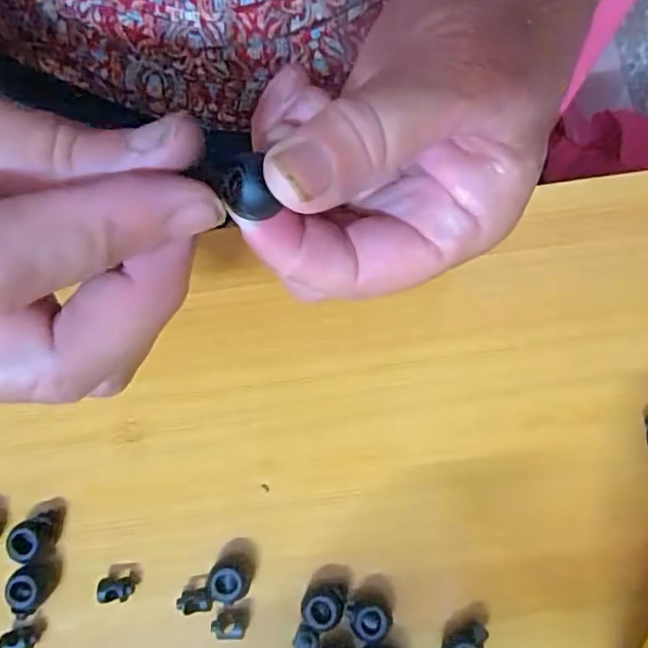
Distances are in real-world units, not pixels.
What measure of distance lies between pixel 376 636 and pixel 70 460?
138 millimetres

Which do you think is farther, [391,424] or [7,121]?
[391,424]

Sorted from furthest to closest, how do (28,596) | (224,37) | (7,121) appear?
(224,37) > (28,596) > (7,121)

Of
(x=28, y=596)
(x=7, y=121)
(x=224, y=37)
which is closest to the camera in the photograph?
(x=7, y=121)

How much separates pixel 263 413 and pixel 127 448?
0.056m

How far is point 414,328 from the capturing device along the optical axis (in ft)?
0.798

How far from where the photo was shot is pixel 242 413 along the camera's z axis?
24.0cm

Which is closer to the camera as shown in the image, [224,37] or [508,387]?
[508,387]

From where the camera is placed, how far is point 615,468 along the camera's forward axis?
233 mm

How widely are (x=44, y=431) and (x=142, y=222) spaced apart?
16.1cm

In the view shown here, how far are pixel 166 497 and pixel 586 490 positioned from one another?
16.8 centimetres

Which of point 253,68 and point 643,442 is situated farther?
point 253,68

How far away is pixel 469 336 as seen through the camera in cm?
24.4

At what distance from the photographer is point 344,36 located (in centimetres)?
30.0

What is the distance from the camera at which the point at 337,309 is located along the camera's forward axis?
0.808 ft

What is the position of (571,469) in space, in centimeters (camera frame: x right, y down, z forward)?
(10.0, 5.9, 23.2)

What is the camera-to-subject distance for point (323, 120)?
140 millimetres

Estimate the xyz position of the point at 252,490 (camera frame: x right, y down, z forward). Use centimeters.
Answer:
(-2.8, 6.6, 23.4)

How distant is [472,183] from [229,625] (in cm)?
18.0

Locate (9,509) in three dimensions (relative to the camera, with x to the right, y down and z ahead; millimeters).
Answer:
(-124, 73, 237)

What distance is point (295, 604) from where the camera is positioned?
22.6cm

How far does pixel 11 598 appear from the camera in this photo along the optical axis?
0.719 ft
